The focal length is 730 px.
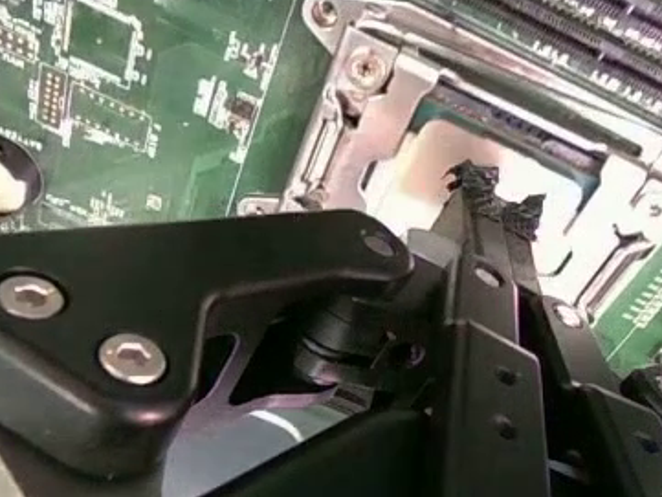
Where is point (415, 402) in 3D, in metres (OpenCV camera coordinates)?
(0.011, 0.020, 0.094)

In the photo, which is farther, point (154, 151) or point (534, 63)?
point (154, 151)

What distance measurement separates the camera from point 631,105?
0.145 m

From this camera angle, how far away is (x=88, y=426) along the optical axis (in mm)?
70

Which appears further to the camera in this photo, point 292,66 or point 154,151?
point 154,151

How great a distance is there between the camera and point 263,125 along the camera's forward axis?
6.85 inches

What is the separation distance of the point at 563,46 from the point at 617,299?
6.8 centimetres

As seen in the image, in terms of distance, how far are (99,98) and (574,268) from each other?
12.0 cm

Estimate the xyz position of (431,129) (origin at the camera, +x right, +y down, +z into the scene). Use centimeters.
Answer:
(2.2, -2.5, 15.6)

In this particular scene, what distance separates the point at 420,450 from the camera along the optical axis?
0.081 meters

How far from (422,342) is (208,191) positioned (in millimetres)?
96

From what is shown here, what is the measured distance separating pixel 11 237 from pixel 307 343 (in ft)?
0.140

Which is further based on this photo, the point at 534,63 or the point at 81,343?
the point at 534,63

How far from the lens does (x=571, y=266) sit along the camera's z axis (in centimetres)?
16.6

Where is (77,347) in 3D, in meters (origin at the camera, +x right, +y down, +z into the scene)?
(-0.024, 0.010, 0.074)

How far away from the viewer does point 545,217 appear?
159mm

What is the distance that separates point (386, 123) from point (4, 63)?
93mm

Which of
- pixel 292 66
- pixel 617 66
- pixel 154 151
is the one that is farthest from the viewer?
pixel 154 151

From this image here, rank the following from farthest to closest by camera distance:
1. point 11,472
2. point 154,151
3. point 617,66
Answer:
point 154,151
point 617,66
point 11,472

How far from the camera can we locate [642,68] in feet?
0.456

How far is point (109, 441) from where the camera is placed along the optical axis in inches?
2.78

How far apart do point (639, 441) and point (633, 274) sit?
0.087 m

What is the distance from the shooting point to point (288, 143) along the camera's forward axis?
0.175m
